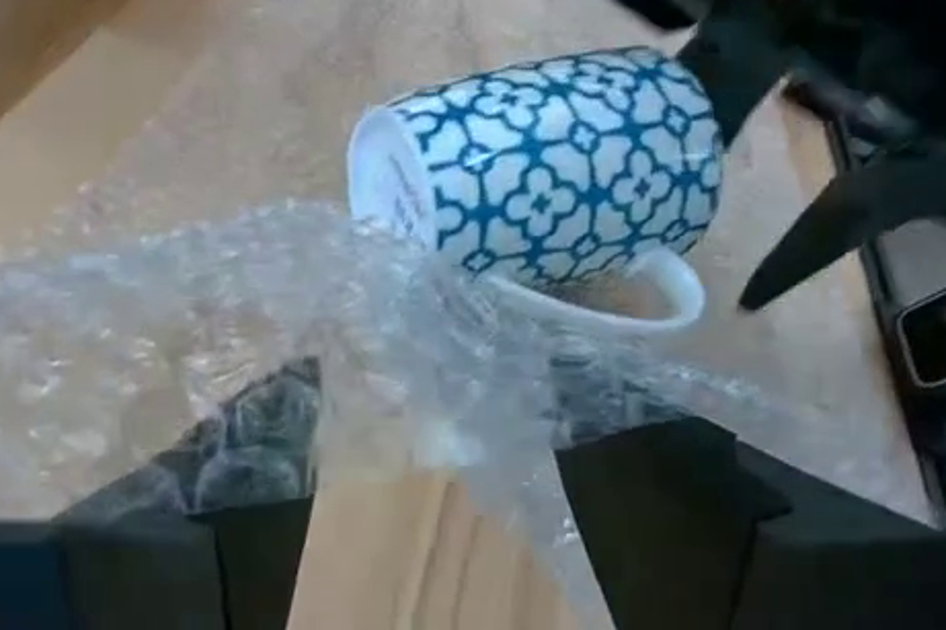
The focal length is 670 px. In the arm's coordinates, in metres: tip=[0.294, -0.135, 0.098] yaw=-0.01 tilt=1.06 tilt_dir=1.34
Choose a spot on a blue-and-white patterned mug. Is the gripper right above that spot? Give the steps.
Blue-and-white patterned mug: pixel (540, 165)
Where the gripper would land: (282, 550)
Error right in the picture ~ 0.058 m
Error up in the picture ~ 0.107 m
Picture right, in the arm's axes = (cos(yaw), sin(yaw)) = (cos(-0.01), sin(-0.01)) = (1.000, -0.010)
Picture up, in the arm's axes = (-sin(yaw), cos(yaw)) = (0.010, 1.000)
Move = error right * picture right + error up * picture up = 0.058 * (1.000, -0.010) + 0.107 * (0.010, 1.000) = (0.059, 0.106) m
Target = tip + move = (0.294, -0.135) + (0.059, 0.106) = (0.353, -0.029) m
Distance to move = sqrt(0.059**2 + 0.106**2) = 0.121 m
Lined up (within 0.02 m)? 0.121 >= 0.02, so no
